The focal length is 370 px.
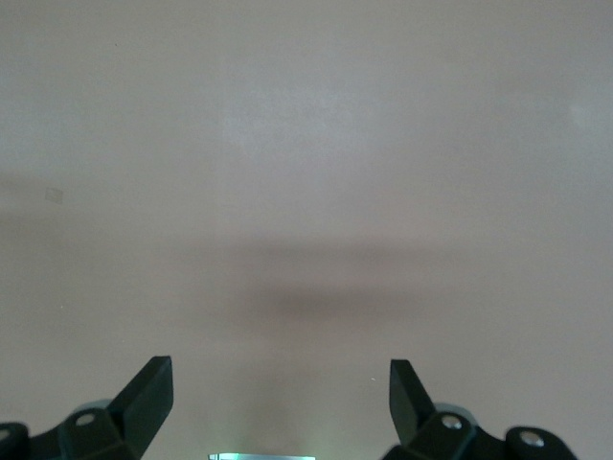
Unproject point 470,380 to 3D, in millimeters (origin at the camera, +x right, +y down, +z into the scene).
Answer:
(291, 268, 661)

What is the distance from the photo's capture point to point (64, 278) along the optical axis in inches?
25.16

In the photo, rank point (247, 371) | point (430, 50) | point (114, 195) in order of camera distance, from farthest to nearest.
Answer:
point (247, 371)
point (114, 195)
point (430, 50)

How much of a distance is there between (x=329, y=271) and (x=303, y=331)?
0.117 meters

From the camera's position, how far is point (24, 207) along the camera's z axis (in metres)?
0.620

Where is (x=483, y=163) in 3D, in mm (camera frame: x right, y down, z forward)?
(282, -110, 598)

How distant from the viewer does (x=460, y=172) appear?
600 mm

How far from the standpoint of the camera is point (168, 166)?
605 millimetres

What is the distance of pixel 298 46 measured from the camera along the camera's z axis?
0.572 m

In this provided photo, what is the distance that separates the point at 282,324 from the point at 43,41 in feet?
1.947

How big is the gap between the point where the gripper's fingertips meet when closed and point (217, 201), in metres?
0.483

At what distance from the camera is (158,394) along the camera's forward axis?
13.7 centimetres

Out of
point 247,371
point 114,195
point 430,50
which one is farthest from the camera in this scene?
point 247,371

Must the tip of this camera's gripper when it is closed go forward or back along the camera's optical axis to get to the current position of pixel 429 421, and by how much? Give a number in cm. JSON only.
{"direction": "back", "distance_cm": 5.4}

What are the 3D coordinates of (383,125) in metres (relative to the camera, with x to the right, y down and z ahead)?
(0.119, -0.170, 0.590)

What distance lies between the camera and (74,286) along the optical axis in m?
0.641

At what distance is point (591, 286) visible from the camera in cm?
62.9

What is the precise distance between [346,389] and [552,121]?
22.33 inches

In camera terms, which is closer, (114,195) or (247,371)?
(114,195)

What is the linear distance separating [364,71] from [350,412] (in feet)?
1.933

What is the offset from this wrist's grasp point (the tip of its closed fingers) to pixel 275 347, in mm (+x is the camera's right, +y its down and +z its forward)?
(-49, 145, 491)

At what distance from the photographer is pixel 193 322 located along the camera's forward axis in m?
0.649

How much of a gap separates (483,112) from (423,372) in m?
0.452

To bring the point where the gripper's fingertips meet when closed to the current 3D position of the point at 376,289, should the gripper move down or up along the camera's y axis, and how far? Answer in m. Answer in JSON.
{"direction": "down", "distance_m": 0.040}

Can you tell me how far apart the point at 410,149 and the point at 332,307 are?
29.2 cm

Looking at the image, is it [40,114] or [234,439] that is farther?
[234,439]
